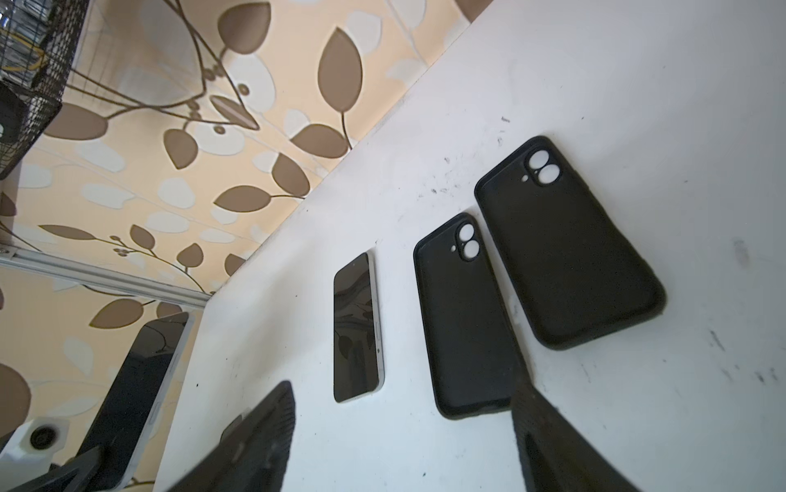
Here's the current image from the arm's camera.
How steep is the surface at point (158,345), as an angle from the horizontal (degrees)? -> 40 deg
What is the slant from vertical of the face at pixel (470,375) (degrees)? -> 88 deg
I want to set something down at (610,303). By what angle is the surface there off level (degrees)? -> 2 deg
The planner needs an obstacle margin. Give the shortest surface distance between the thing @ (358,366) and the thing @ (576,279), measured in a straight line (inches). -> 5 inches
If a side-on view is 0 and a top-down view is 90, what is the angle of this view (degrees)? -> 39 deg
